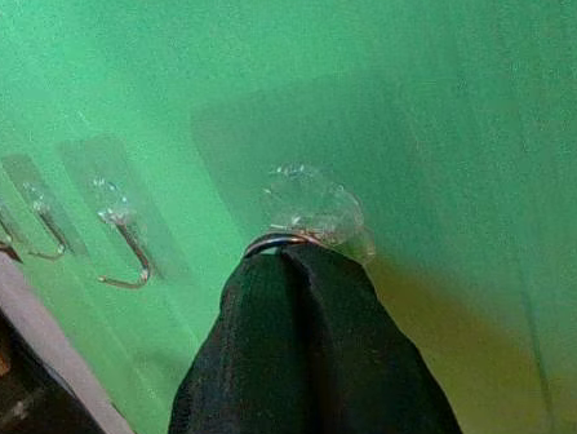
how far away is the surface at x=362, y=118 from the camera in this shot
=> Looks like 8.0 centimeters.
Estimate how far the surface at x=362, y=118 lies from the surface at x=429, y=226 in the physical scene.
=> It comes to 2.0 centimeters.
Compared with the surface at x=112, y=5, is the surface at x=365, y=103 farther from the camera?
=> No
